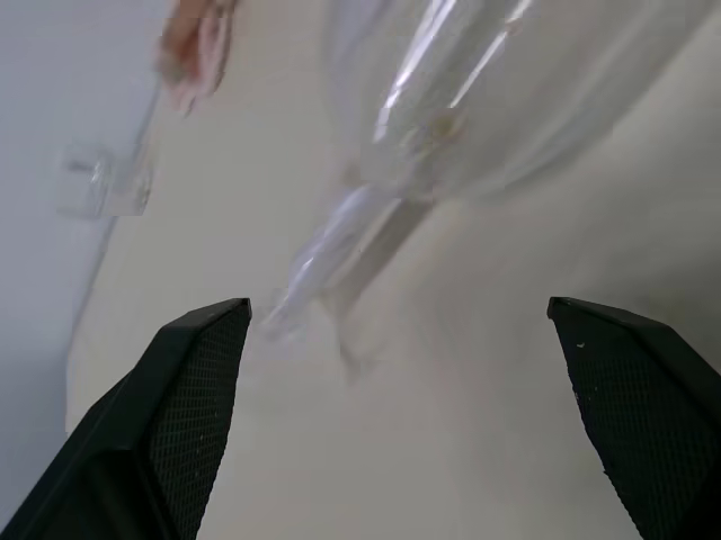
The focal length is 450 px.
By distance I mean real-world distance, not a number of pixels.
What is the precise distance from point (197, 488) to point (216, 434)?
0.010m

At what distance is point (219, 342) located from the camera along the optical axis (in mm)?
81

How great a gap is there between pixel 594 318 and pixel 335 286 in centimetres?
13.2

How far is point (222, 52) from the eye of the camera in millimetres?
366

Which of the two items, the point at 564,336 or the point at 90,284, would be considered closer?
the point at 564,336

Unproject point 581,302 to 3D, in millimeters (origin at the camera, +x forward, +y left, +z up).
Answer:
(94, -48, -7)

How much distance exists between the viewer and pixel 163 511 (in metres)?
0.061

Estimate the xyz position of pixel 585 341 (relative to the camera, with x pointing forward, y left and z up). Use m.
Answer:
(0.088, -0.045, -0.014)

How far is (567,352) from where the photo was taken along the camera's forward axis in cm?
9.5

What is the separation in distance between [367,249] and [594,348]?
11.5 centimetres

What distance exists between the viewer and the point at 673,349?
70 mm

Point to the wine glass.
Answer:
(473, 90)

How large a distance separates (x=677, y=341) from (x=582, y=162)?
0.067 metres

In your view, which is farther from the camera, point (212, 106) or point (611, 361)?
point (212, 106)

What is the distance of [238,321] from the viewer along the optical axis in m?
0.093

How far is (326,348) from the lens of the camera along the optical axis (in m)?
0.205

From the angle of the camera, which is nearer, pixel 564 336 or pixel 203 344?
pixel 203 344

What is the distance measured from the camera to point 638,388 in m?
0.071
